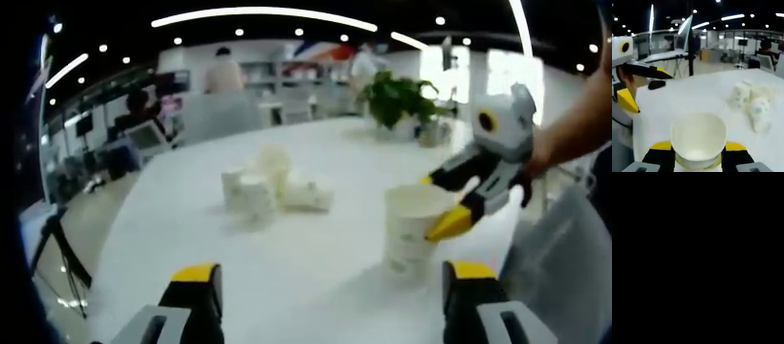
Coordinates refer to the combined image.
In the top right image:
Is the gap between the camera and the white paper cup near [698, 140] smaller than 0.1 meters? yes
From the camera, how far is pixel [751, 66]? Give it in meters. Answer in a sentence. From the viewpoint of this photo, pixel [751, 66] is 3.938 meters away.
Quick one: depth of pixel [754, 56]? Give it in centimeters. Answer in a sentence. Pixel [754, 56] sits 389.5 centimeters from the camera.
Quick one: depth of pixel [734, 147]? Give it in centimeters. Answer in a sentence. Pixel [734, 147] is at a depth of 7.9 centimeters.
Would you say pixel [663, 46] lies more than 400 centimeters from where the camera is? yes
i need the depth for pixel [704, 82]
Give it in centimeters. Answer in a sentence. Relative to the camera, pixel [704, 82] sits at a depth of 54.6 centimeters.
